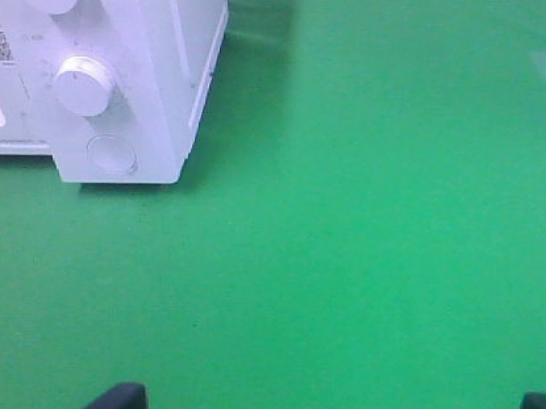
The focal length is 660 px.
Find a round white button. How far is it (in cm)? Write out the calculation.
Location: (84, 86)
Edges: (72, 110), (97, 61)
Size in pixels = sqrt((97 - 72)**2 + (110 - 61)**2) = 55 px
Real size ~ 3.7 cm
Depth = focal length * real size / size in pixels = 660 * 3.7 / 55 = 44.4 cm
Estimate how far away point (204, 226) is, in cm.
49.8
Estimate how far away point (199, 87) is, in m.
0.557
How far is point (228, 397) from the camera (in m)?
0.401
